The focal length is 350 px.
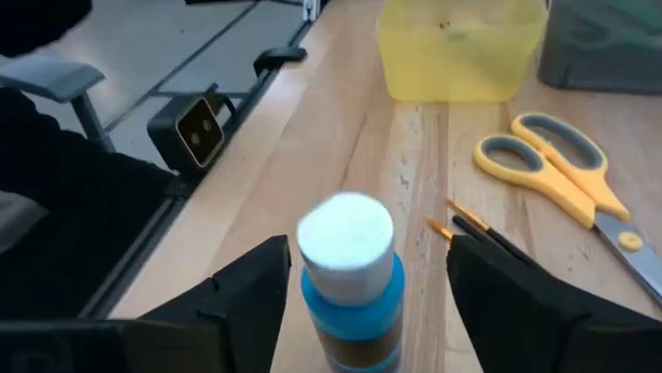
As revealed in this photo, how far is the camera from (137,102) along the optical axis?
2.191 meters

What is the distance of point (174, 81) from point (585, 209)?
2567 millimetres

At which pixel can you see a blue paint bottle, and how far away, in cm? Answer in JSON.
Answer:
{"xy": [346, 284], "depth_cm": 9.1}

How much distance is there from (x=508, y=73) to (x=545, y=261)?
0.162 meters

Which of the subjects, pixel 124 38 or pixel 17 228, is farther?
pixel 124 38

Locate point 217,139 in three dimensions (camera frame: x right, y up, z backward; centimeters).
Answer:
(-9.2, 3.8, -28.7)

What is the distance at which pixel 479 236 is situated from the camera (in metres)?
0.202

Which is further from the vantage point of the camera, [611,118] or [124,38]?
[124,38]

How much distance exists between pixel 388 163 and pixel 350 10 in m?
0.346

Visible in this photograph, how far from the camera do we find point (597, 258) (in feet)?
0.601

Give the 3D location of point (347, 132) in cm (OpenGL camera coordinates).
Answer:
(1.4, 4.6, -29.6)

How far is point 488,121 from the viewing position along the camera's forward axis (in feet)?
0.919

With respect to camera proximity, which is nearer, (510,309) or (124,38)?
(510,309)

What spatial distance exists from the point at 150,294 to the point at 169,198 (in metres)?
0.083

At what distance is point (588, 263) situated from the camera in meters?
0.182

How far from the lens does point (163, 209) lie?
0.259m

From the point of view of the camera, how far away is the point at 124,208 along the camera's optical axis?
509 millimetres

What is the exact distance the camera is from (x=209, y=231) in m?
0.237
